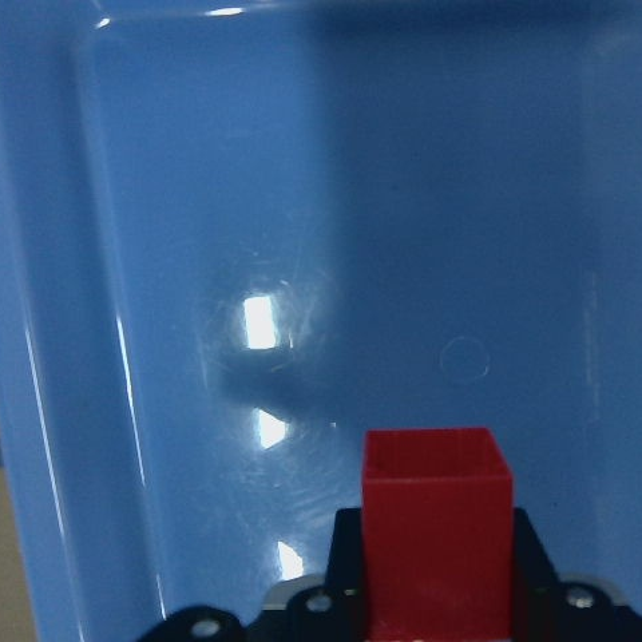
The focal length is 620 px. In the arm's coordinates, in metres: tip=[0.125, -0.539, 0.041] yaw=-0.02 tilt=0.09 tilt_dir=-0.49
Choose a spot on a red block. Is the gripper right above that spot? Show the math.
Red block: pixel (435, 530)
Where the gripper would land: (429, 545)
Error right in the picture ~ -0.003 m
Error up in the picture ~ 0.018 m
Picture right, in the arm's axes = (cos(yaw), sin(yaw)) = (cos(-0.02), sin(-0.02)) = (1.000, -0.020)
Picture up, in the arm's axes = (-sin(yaw), cos(yaw)) = (0.020, 1.000)
Move = error right * picture right + error up * picture up = -0.003 * (1.000, -0.020) + 0.018 * (0.020, 1.000) = (-0.003, 0.018) m
New position = tip + move = (0.125, -0.539) + (-0.003, 0.018) = (0.122, -0.521) m
Length of the move = sqrt((-0.003)**2 + 0.018**2) = 0.018 m
Lined up (within 0.02 m)? 0.018 < 0.02, so yes
